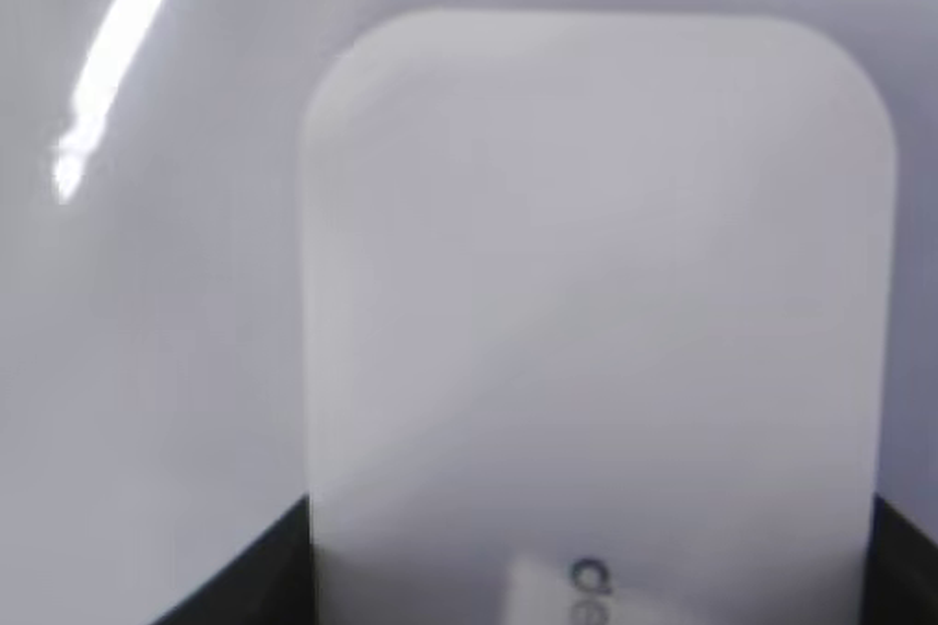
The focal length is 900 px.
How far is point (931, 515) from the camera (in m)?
0.121
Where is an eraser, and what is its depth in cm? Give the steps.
Location: (590, 308)
Endpoints: (306, 417), (879, 417)
Size in the image = 879 - 306 = 573 px
Physical size ≈ 6.1 cm
Depth = focal length * physical size / size in the image = 900 * 6.1 / 573 = 9.6 cm
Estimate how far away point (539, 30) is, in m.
0.089
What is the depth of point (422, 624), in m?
0.100
